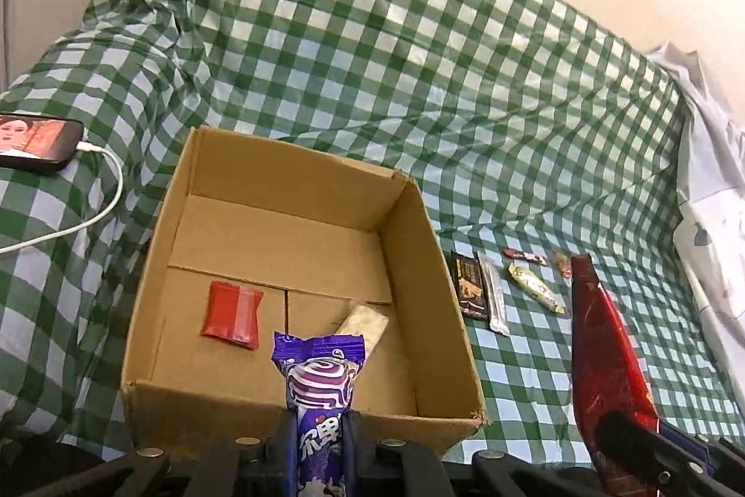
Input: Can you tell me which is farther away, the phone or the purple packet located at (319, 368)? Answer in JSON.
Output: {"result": "phone"}
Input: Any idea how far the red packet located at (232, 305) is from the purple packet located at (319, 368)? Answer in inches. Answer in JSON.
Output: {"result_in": 12.1}
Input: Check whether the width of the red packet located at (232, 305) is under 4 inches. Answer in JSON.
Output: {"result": true}
